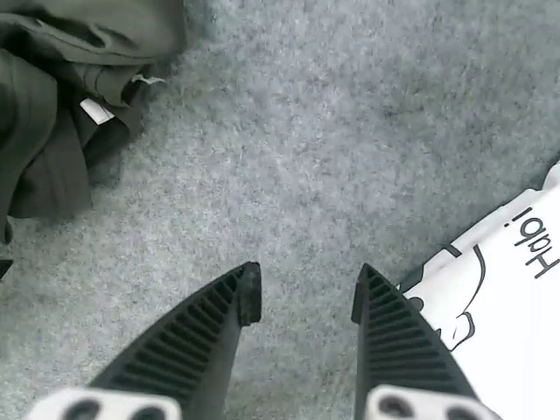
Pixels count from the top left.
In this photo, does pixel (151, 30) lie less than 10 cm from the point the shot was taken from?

no

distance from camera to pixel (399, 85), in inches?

9.0 in.

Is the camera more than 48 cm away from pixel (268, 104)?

no

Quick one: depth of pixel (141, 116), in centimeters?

Approximately 23.2 cm.

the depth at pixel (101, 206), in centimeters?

Estimated at 24.6 cm.

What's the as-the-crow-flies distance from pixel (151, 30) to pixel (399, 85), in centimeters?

My estimate is 13.9 cm.

